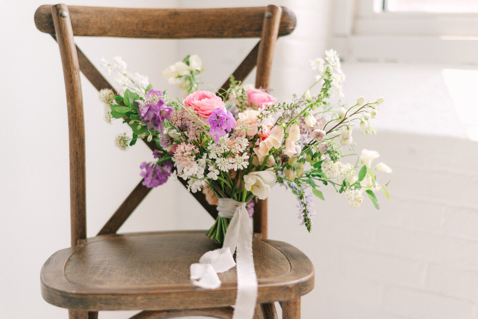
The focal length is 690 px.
[request] So how far is the white blossom cluster @ (124, 76) from the purple sweet pea @ (153, 110)? (Unit: centimeters)
[reply] 9.1 cm
[request] What size is the chair top rail @ (165, 22) along its longest edge? (Unit: centimeters)
[reply] 45.5 cm
[request] What's the physical length of the floral bouquet @ (248, 138)? (Unit: centimeters)
[reply] 41.9 cm
[request] Before the grasp: does the white blossom cluster @ (124, 76) fit within a 2 cm grip aperture?
[reply] No
[request] Does a 3 cm opening suffice to grasp the purple sweet pea @ (153, 110) across its width?
[reply] No
[request] Next: overall length of the white blossom cluster @ (124, 76). (Unit: centimeters)
[reply] 8.0 cm
[request] Compute the depth of the purple sweet pea @ (153, 110) in camera coordinates. (Unit: centimeters)
[reply] 98.2 cm
